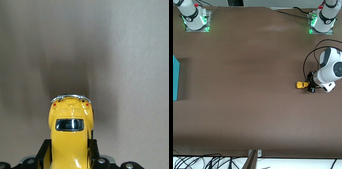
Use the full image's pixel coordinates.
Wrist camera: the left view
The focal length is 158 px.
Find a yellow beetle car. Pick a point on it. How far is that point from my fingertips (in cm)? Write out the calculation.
Where the fingertips would meet: at (69, 148), depth ≈ 16.4 cm
Yellow beetle car: at (70, 129), depth ≈ 14.4 cm
Ahead = object depth − fingertip depth = 14.4 − 16.4 = -2.0 cm
Right of the fingertips ≈ 0.2 cm
Down from the fingertips ≈ -2.5 cm
Total distance = √(ahead² + right² + down²) = √((-2.0)² + 0.2² + (-2.5)²) = 3.2 cm
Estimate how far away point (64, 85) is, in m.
0.186
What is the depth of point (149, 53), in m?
0.165
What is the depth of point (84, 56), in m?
0.174
